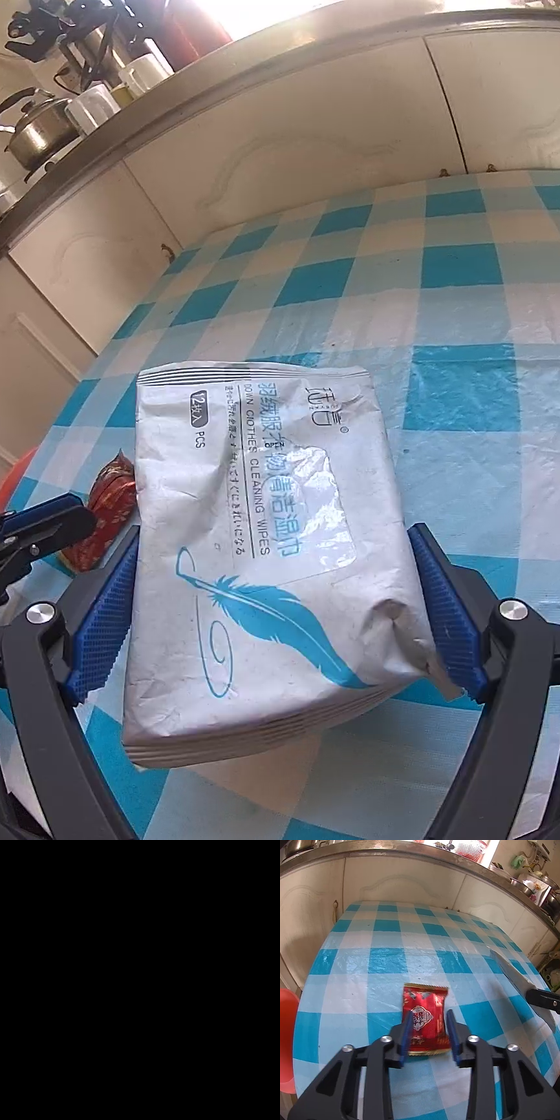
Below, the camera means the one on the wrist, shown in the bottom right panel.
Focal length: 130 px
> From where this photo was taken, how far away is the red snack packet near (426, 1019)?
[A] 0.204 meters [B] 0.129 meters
[B]
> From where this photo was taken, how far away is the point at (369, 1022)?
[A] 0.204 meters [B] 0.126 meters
[B]
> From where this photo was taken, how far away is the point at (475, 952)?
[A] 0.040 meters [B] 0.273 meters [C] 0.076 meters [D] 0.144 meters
[B]
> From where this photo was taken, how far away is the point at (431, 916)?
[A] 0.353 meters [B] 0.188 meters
[A]
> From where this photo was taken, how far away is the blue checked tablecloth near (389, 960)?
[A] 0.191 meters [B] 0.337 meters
[A]
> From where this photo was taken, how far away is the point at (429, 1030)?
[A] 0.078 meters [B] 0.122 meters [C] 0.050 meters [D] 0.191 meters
[B]
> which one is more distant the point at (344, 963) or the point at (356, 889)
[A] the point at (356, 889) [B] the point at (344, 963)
[A]
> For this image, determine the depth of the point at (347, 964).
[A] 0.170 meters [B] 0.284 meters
[A]
